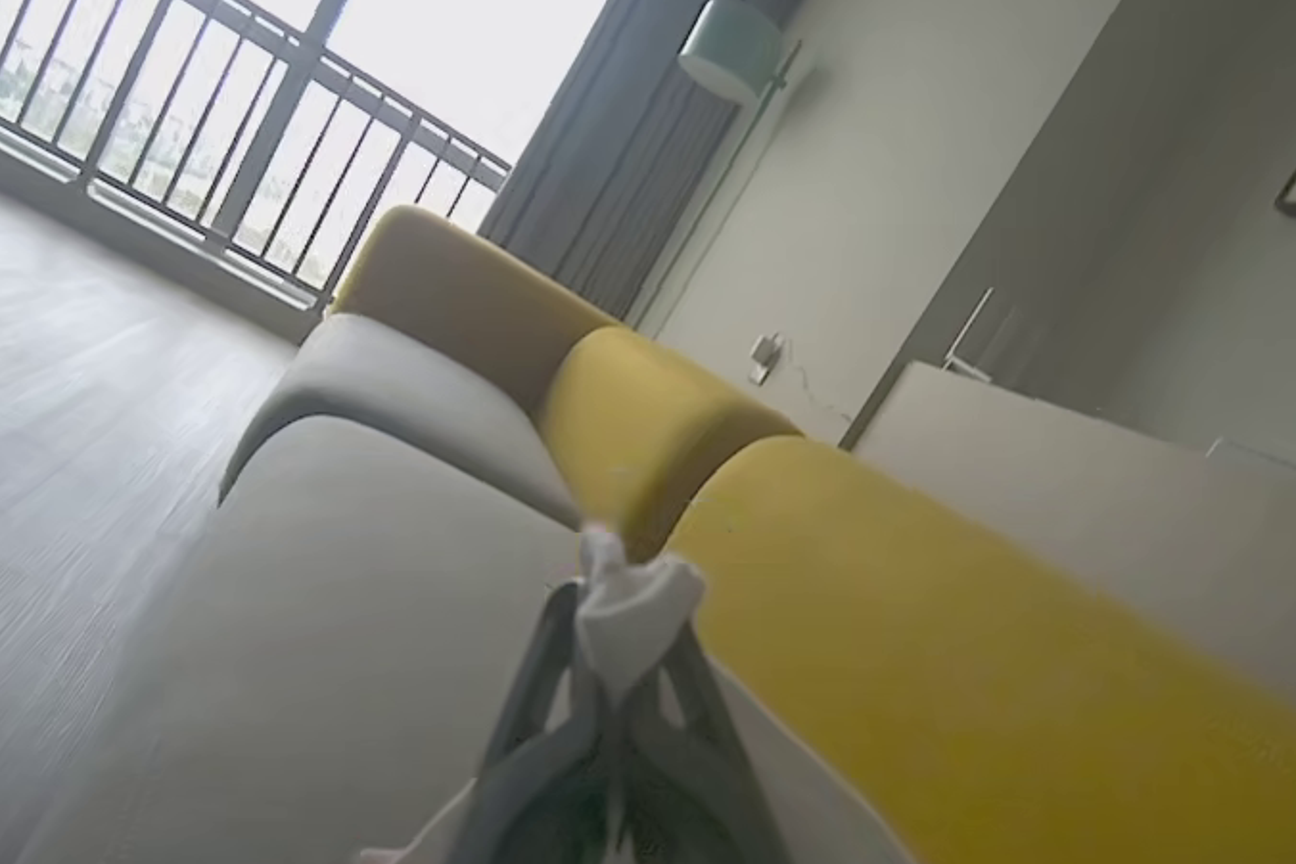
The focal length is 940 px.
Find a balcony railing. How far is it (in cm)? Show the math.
Location: (98, 52)
Endpoints: (137, 206), (257, 7)
Apparent size = √((257 − 137)² + (206 − 7)²) = 232 px
True size ≈ 81.2 cm
Distance = focal length × true size / apparent size = 940 × 81.2 / 232 = 329.0 cm
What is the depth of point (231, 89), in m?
3.282
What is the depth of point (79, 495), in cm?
149.1
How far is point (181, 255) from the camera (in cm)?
327.8
